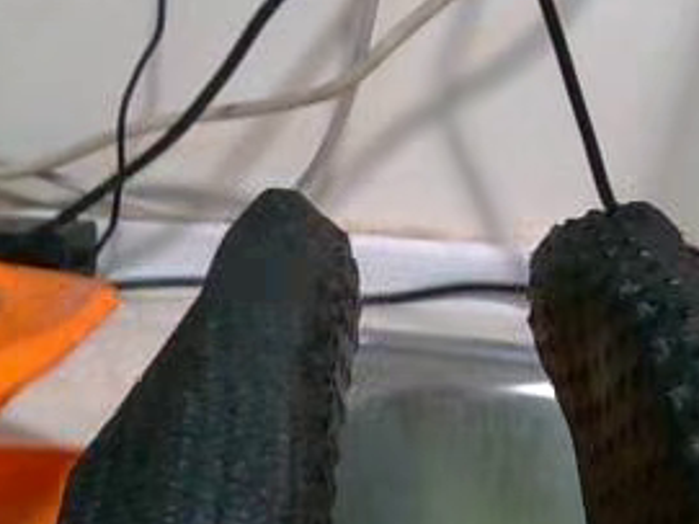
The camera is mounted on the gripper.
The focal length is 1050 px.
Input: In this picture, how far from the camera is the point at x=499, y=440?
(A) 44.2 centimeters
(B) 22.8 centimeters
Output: A
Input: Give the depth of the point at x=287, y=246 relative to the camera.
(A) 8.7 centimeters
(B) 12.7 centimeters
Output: A
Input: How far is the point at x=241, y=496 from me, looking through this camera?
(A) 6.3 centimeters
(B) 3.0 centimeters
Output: A
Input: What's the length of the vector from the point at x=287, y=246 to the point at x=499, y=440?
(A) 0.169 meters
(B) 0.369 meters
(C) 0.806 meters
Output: B
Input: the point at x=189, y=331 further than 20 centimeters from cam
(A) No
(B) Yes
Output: A
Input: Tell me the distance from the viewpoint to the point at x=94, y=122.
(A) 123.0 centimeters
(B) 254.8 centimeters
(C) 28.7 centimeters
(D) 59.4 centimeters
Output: D
